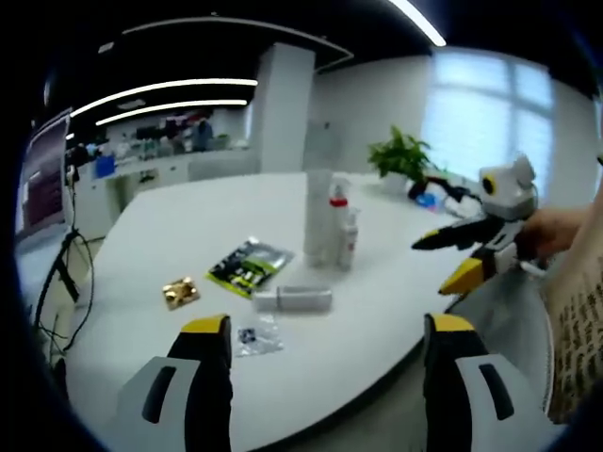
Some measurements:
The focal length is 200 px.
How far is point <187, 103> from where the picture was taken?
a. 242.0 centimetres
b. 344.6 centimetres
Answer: b. 344.6 centimetres
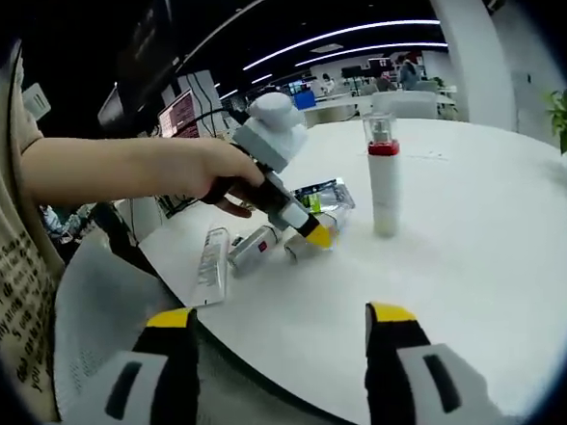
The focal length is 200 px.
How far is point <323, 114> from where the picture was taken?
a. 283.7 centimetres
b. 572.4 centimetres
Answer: a. 283.7 centimetres
